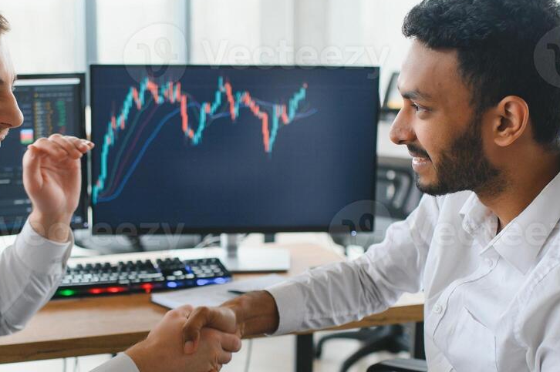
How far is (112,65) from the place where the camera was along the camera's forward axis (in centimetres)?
216

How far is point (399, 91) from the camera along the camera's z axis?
1604 mm

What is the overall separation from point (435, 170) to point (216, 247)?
1.08 metres

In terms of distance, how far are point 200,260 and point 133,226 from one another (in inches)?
7.2

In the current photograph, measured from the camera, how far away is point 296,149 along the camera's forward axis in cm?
229

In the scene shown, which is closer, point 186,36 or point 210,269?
point 210,269

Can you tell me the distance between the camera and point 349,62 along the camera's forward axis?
24.0 ft

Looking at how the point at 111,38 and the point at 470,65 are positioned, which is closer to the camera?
the point at 470,65

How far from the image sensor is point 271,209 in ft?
7.56

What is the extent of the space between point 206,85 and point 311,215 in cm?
40

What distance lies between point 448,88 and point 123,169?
95 cm

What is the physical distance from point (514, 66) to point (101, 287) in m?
1.07

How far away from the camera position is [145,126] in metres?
2.21

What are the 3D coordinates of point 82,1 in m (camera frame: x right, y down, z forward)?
(-1.36, -1.27, 6.71)

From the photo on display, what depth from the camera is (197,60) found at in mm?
7406

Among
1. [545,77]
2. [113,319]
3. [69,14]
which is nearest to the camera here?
[545,77]

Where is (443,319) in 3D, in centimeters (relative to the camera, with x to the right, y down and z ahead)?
(27, 22, 160)

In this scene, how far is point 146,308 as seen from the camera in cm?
201

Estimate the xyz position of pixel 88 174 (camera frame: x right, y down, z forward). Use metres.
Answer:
(-0.44, -0.03, 2.20)

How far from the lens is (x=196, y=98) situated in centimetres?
223

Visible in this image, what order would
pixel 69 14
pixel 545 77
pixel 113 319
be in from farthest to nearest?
pixel 69 14 > pixel 113 319 > pixel 545 77

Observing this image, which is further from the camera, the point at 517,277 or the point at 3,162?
the point at 3,162

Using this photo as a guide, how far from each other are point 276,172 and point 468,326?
0.86 meters
